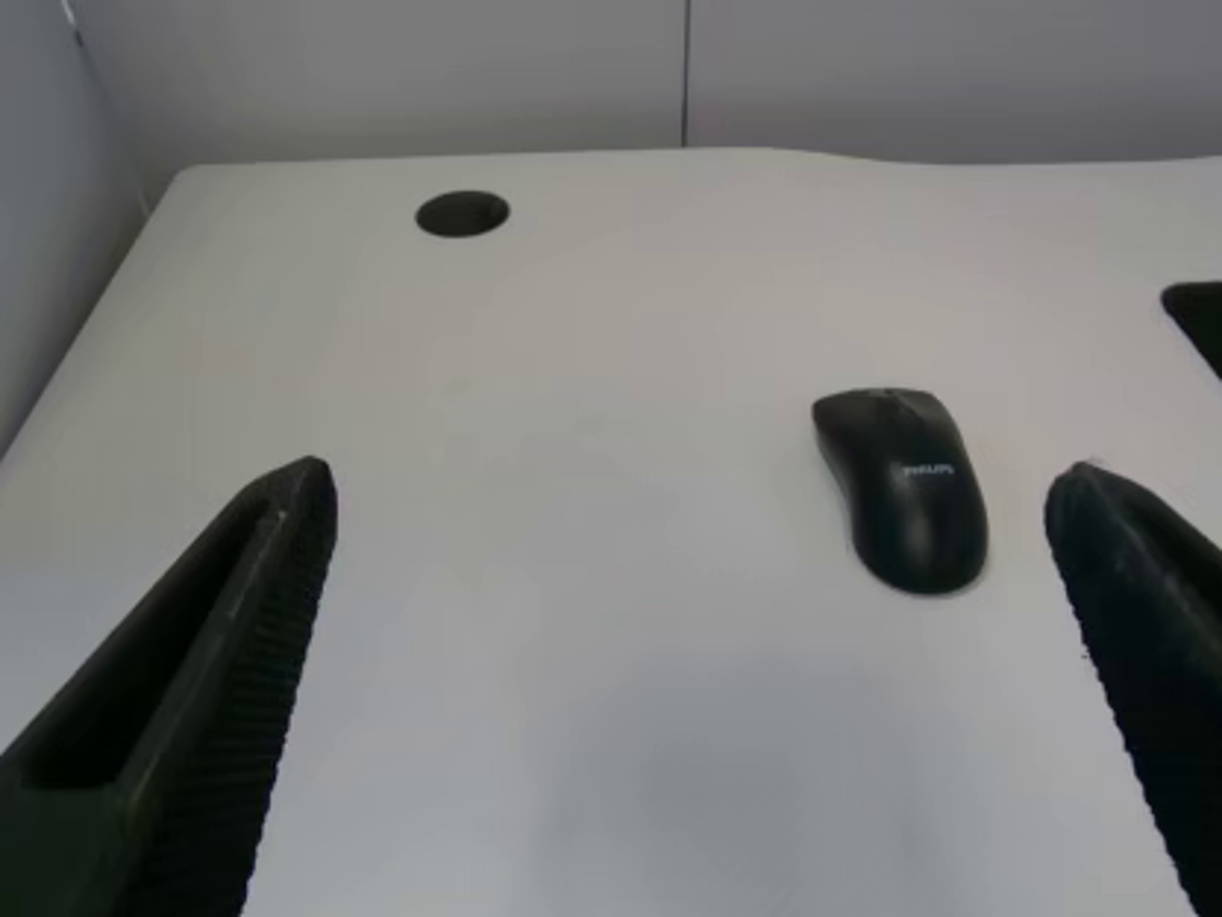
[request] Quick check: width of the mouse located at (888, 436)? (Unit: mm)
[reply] About 51 mm, judging by the image.
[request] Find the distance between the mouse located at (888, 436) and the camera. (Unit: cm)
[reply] 40 cm, roughly.
